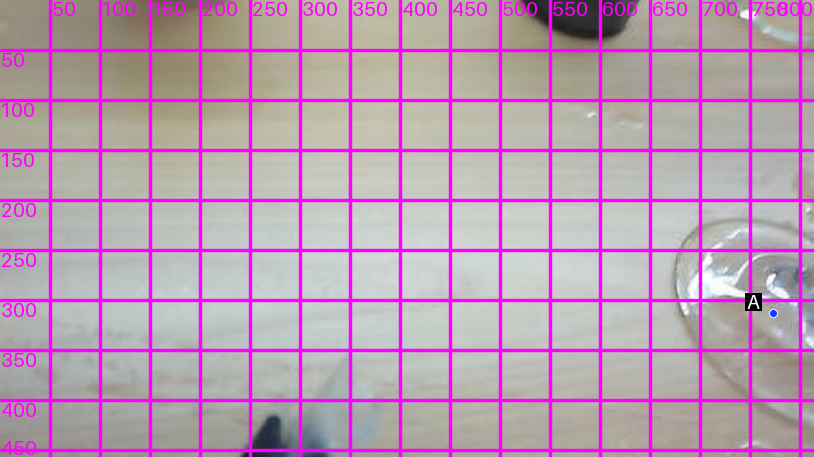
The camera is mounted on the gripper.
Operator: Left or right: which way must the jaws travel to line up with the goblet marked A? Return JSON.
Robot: {"value": "right"}
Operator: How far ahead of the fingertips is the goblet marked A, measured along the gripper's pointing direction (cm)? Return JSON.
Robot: {"value_cm": 11.7}
